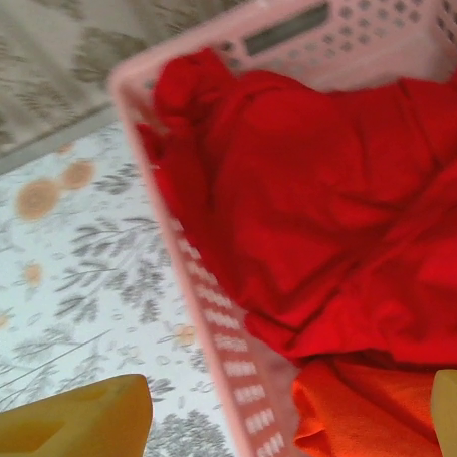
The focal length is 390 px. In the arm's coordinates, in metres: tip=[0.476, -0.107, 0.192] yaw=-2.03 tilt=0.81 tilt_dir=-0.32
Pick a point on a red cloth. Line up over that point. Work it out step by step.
Red cloth: pixel (414, 220)
Where the gripper would land: (322, 389)
Gap right in the picture: about 0.056 m
Gap up in the picture: about 0.087 m
Picture right, in the arm's axes = (cos(yaw), sin(yaw)) = (cos(-2.03), sin(-2.03)) = (-0.443, -0.896)
Picture up, in the arm's axes = (-sin(yaw), cos(yaw)) = (0.896, -0.443)
Move = gap right * picture right + gap up * picture up = 0.056 * (-0.443, -0.896) + 0.087 * (0.896, -0.443) = (0.053, -0.089) m
New position = tip + move = (0.476, -0.107) + (0.053, -0.089) = (0.529, -0.196) m
Distance to move = sqrt(0.053^2 + (-0.089)^2) = 0.104 m
Lined up before the move (within 0.02 m)? 0.104 >= 0.02, so no
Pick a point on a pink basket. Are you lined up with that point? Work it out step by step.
Pink basket: pixel (341, 44)
Where the gripper would land: (322, 389)
Gap right in the picture: about 0.027 m
Gap up in the picture: about 0.248 m
Picture right, in the arm's axes = (cos(yaw), sin(yaw)) = (cos(-2.03), sin(-2.03)) = (-0.443, -0.896)
Picture up, in the arm's axes = (-sin(yaw), cos(yaw)) = (0.896, -0.443)
Move = gap right * picture right + gap up * picture up = 0.027 * (-0.443, -0.896) + 0.248 * (0.896, -0.443) = (0.210, -0.134) m
New position = tip + move = (0.476, -0.107) + (0.210, -0.134) = (0.686, -0.241) m
Distance to move = sqrt(0.210^2 + (-0.134)^2) = 0.249 m
Lined up (within 0.02 m)? 0.249 >= 0.02, so no
